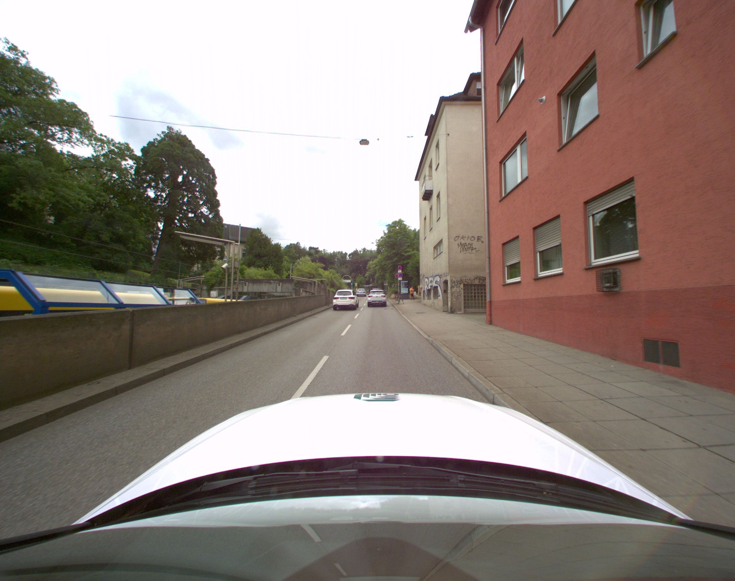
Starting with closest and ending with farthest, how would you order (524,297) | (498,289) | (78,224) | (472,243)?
(524,297)
(498,289)
(472,243)
(78,224)

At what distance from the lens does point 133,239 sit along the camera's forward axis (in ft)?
116

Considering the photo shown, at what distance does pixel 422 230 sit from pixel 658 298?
849 inches

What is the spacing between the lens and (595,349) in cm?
544

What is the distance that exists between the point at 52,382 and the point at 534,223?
1005 centimetres

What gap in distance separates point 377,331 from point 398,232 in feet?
100

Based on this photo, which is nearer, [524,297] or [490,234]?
[524,297]

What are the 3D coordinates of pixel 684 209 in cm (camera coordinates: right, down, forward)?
(440, -110, 387)

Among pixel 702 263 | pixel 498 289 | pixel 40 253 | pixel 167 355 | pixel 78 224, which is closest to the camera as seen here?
pixel 702 263

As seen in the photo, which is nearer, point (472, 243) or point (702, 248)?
point (702, 248)

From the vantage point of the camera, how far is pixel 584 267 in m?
5.69

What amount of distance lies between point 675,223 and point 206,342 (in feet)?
31.4

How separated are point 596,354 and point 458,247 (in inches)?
451

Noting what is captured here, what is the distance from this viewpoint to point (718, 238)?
11.5 ft

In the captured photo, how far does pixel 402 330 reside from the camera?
1058 cm

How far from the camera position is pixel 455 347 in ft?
21.3

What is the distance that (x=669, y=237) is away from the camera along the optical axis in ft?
13.4

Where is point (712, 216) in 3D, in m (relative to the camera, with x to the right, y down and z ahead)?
(4.41, -0.92, 3.57)

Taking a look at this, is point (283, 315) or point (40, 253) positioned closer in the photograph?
point (283, 315)

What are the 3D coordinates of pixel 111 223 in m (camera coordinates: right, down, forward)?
(-32.24, -7.91, 33.96)

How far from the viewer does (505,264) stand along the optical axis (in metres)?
9.31

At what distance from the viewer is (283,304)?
1321 centimetres

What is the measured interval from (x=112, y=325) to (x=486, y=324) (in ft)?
33.7
